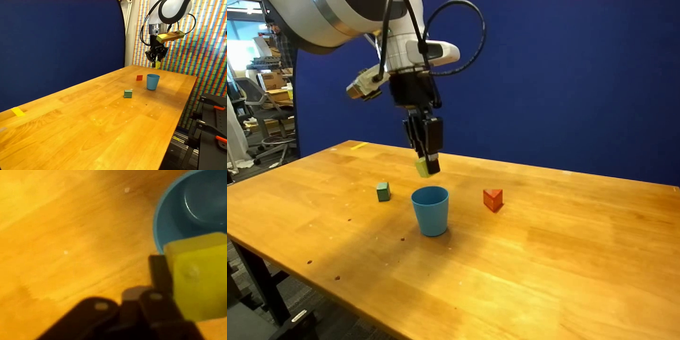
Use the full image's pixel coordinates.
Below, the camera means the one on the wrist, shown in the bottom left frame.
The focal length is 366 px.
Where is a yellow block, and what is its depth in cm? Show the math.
Position in the image: (208, 285)
Edges: (202, 235), (218, 318)
Size in pixels = sqrt((218 - 202)^2 + (318 - 235)^2) = 85 px
True size ≈ 3.4 cm
Distance from the camera = focal length * true size / size in pixels = 366 * 3.4 / 85 = 14.6 cm
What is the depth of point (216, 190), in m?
0.300
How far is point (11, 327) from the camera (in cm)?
40.1
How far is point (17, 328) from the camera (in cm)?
40.0
